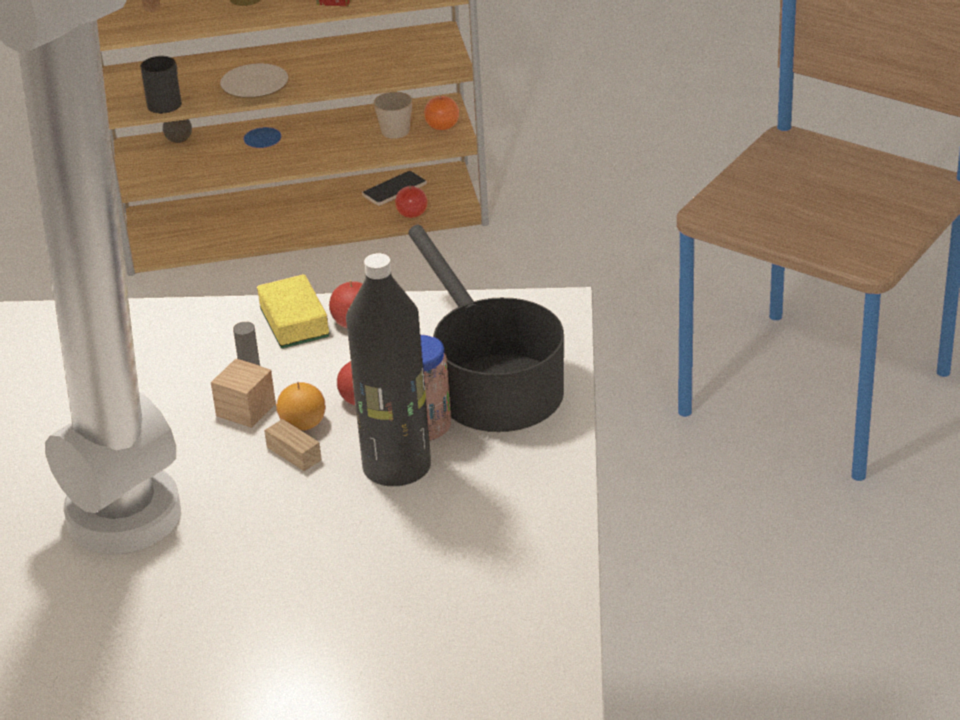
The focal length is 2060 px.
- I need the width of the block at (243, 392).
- 0.1 m
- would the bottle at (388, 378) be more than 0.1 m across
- no
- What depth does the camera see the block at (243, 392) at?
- 2.6 m
